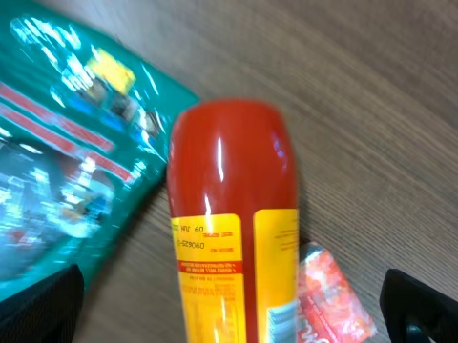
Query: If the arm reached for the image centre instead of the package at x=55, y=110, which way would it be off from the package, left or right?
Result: Right.
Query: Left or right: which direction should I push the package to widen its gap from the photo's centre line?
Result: Left.
